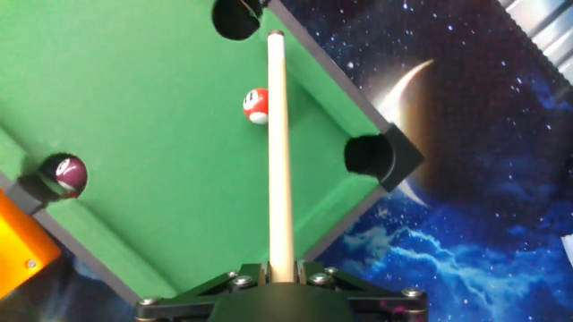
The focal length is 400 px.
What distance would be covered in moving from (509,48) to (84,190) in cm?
38.1

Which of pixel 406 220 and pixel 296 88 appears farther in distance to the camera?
pixel 406 220

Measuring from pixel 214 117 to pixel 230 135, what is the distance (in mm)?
18

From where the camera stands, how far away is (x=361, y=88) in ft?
1.191

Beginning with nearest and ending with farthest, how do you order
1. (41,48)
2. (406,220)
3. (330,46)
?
(41,48) < (330,46) < (406,220)

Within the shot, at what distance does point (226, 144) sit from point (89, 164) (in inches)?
3.92

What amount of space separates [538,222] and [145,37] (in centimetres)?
38.8

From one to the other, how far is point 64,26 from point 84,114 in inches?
2.44

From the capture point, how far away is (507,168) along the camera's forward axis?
38.4cm

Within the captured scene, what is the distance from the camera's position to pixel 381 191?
0.303 m

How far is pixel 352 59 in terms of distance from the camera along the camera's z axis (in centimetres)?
36.0

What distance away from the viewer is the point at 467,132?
377mm

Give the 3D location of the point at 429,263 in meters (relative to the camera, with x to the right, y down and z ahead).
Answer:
(0.133, 0.101, 0.386)

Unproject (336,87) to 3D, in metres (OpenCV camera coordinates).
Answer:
(0.034, -0.050, 0.290)

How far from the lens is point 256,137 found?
1.001ft

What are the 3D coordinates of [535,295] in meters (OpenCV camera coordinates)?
(0.244, 0.137, 0.400)

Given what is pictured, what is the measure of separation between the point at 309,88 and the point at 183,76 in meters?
0.093

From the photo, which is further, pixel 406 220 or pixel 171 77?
pixel 406 220

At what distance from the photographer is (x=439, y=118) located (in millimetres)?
373

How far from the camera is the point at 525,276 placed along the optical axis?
0.397 meters

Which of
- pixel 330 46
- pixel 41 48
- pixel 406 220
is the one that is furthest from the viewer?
pixel 406 220

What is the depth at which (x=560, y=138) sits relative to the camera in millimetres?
386
